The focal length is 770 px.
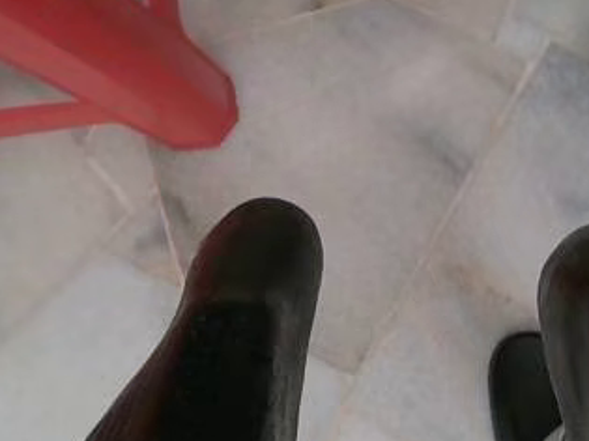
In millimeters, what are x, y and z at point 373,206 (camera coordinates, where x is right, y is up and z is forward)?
(69, 12, 658)

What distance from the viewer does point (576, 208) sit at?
24.54 inches

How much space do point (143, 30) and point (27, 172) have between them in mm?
252

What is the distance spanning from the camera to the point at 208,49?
0.701 m

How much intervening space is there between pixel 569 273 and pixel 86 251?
656 millimetres

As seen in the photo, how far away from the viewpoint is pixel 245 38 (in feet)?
2.279

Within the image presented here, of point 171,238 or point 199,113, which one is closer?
point 199,113

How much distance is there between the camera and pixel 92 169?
2.340 ft

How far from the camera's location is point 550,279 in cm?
10.0

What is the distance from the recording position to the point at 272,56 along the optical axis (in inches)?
27.08

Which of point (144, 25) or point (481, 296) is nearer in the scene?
point (144, 25)

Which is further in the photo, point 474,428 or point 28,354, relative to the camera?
point 28,354

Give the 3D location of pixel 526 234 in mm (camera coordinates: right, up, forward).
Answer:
(198, -12, 630)

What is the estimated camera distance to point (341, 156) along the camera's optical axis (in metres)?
0.668

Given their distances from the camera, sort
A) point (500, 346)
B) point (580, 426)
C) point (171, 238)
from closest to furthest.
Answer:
point (580, 426), point (500, 346), point (171, 238)

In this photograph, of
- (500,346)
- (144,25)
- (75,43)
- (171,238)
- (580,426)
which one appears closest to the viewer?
(580,426)

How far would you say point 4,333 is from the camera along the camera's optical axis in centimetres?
72.0

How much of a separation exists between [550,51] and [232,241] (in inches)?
23.96

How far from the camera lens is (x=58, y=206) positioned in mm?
718

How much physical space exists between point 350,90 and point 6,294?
0.366 meters

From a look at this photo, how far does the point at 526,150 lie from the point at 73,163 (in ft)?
1.341

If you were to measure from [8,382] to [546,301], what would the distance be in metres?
0.695

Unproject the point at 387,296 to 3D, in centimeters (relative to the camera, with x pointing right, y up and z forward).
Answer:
(8.1, -6.5, 64.9)
